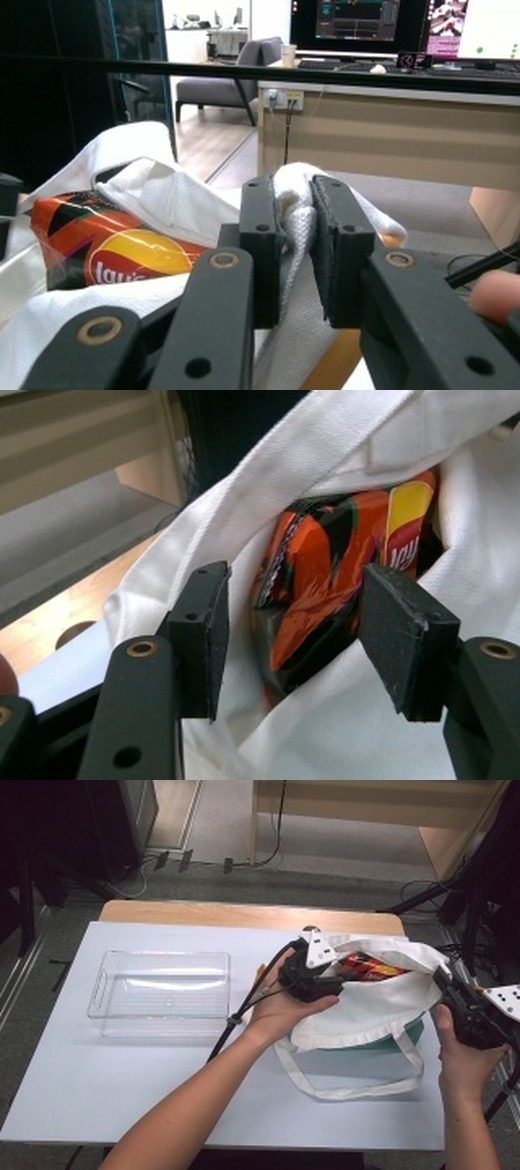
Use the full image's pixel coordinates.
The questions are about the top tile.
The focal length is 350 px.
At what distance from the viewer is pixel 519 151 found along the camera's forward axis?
1.391m

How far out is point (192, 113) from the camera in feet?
12.781

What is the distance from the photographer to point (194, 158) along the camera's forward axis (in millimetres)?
2688

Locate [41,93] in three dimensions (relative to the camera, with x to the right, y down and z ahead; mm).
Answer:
(-831, -387, 1362)

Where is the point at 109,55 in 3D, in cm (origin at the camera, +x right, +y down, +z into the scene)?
(-61.6, -57.1, 146.3)

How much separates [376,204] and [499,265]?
0.867 meters

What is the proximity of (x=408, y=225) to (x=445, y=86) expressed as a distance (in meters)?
0.997

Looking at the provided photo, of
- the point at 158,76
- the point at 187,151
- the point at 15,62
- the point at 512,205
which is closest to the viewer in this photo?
the point at 15,62

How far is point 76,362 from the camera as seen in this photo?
0.053m

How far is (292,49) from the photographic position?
1.590m

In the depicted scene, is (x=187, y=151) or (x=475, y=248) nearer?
(x=475, y=248)

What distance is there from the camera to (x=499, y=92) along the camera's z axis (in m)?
0.987

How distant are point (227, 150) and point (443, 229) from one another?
167.4 centimetres

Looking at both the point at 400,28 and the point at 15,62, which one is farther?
the point at 400,28

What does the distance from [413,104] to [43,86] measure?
143.9 centimetres

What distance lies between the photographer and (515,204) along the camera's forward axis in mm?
1538

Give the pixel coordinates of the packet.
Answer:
(102, 239)

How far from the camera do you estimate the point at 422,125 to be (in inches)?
56.07
